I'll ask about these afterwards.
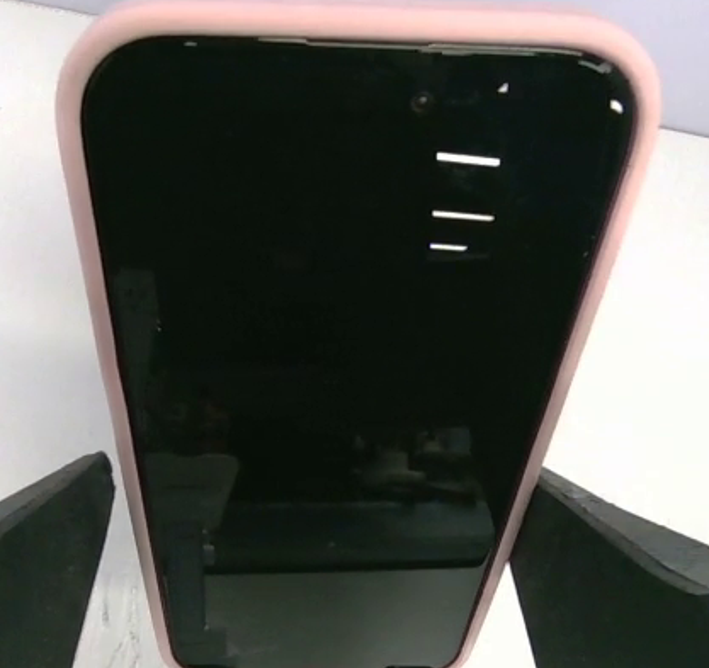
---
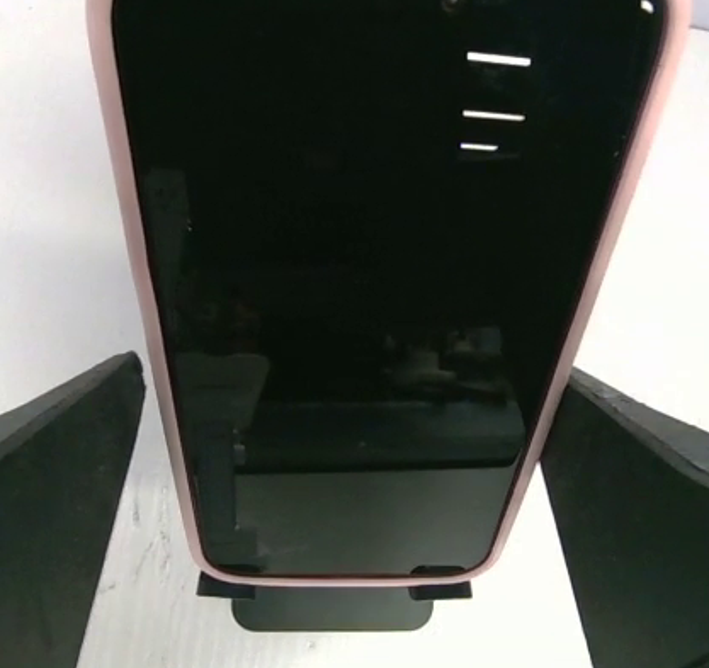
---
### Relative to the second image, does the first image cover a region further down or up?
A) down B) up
B) up

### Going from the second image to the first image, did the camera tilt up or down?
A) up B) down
A) up

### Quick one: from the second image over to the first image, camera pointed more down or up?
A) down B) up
B) up

